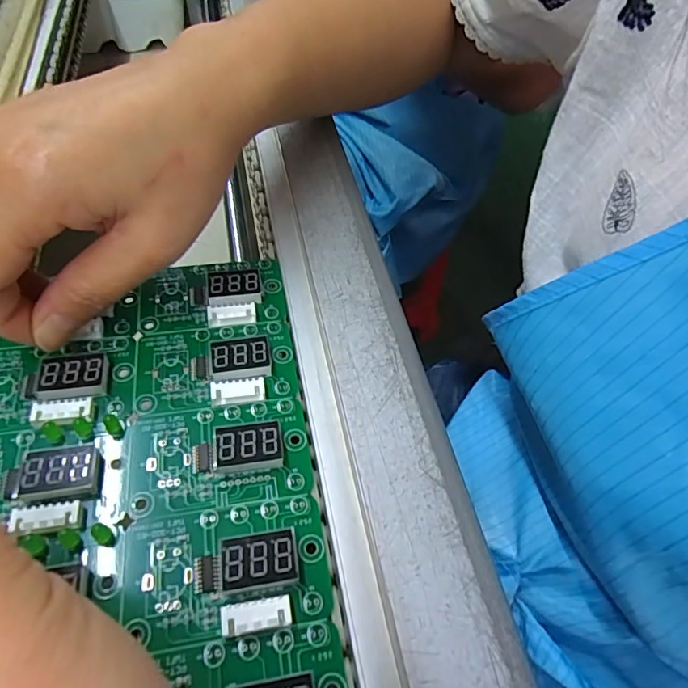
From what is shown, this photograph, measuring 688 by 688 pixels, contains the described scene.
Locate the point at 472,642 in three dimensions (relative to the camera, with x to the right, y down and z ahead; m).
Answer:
(0.035, 0.082, 0.157)

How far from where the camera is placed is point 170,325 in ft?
0.708

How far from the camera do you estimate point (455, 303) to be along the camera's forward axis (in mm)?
1406

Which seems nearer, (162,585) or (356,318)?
(162,585)

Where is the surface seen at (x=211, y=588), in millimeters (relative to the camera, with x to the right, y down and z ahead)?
(-41, 73, 165)

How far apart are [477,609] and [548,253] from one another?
0.556ft

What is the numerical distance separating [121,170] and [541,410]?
0.183 metres

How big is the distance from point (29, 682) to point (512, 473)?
0.279 metres

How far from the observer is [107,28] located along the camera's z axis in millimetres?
528

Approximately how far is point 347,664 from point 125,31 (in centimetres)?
62.3

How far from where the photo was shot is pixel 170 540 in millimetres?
171

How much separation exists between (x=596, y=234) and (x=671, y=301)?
2.11 inches

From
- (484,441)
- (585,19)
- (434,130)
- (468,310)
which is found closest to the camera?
(585,19)

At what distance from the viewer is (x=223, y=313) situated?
0.706 ft

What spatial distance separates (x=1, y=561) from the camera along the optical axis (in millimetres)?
72

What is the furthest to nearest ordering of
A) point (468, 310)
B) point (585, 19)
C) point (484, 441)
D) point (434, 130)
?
point (468, 310)
point (434, 130)
point (484, 441)
point (585, 19)

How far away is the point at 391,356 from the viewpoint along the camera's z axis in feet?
0.674

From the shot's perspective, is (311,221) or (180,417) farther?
(311,221)

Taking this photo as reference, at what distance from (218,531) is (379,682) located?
63mm

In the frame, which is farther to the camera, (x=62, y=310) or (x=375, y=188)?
(x=375, y=188)

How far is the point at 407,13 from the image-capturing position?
9.94 inches

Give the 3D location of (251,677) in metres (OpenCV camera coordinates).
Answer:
(-0.026, 0.092, 0.155)

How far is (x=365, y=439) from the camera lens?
0.609ft
